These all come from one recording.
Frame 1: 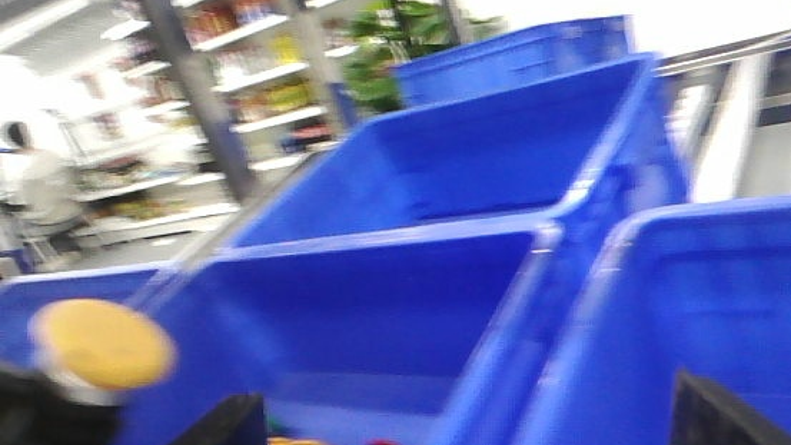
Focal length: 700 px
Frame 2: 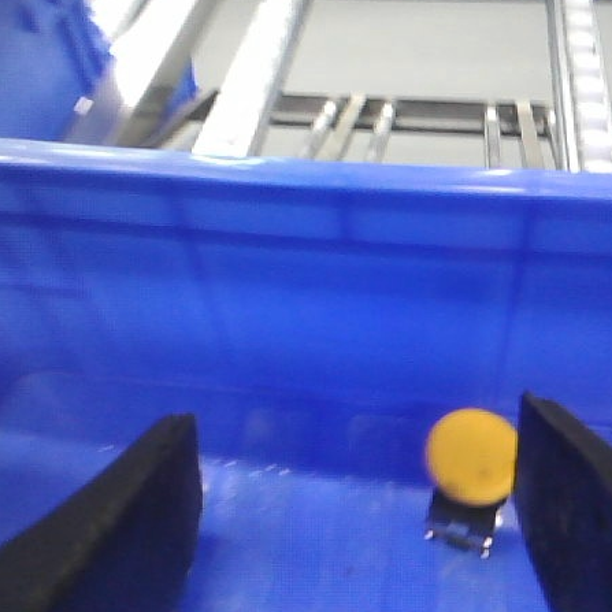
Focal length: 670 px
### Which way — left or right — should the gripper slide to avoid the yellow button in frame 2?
Left.

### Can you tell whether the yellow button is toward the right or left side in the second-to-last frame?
Left.

